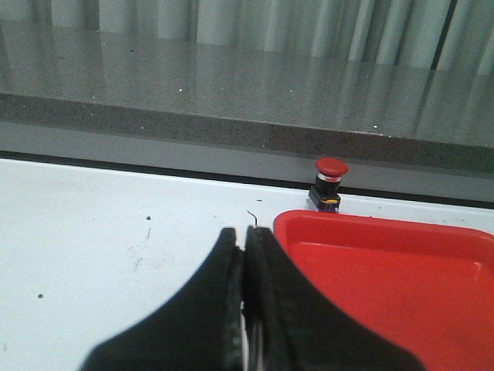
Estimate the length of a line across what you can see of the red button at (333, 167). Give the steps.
Physical span ≈ 3.6 cm
Endpoints: (316, 167), (346, 167)
Span in pixels = 346 - 316 = 30 px
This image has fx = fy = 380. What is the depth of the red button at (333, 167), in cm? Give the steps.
Distance = focal length × physical span / span in pixels = 380 × 3.6 / 30 = 45.6 cm
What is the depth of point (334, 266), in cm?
39.8
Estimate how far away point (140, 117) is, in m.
0.513
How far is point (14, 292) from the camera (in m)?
0.326
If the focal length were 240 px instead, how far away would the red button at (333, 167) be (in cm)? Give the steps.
Distance = focal length × physical span / span in pixels = 240 × 3.6 / 30 = 28.8 cm
